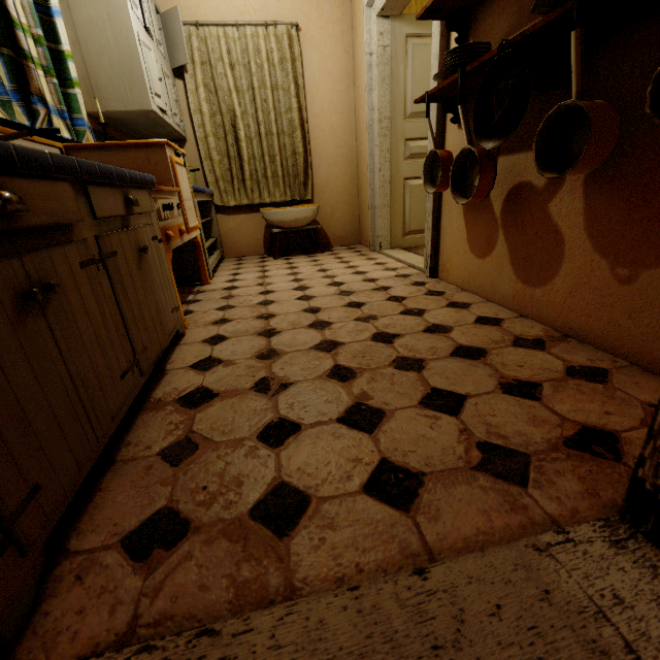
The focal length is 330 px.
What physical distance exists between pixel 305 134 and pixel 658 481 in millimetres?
4233

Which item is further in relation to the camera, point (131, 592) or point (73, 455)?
point (73, 455)

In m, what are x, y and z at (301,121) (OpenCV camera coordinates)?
(-0.32, -2.38, 3.77)

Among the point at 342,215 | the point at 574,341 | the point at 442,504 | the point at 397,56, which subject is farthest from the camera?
the point at 342,215

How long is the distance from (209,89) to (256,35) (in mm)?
718

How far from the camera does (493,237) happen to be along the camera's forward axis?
1887 mm

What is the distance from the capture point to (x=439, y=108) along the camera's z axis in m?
2.16

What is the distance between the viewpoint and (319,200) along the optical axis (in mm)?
4238

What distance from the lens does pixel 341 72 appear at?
379 centimetres

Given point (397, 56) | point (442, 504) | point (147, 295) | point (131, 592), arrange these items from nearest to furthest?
1. point (131, 592)
2. point (442, 504)
3. point (147, 295)
4. point (397, 56)

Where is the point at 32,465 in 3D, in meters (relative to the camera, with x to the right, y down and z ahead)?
(-0.58, 0.26, 0.64)

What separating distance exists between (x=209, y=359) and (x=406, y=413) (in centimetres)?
94

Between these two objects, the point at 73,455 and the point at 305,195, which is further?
the point at 305,195

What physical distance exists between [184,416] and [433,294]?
1684 mm

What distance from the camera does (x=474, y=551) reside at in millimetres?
648

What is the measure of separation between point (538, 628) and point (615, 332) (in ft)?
3.92

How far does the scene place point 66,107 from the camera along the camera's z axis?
2.10 metres

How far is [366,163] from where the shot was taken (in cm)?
382

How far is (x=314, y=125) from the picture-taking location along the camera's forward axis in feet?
12.9

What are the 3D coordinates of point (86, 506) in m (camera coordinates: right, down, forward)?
(-0.60, 0.44, 0.81)

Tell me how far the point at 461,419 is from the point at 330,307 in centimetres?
122

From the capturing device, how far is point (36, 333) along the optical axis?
0.70 metres

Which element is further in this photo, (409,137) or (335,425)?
(409,137)
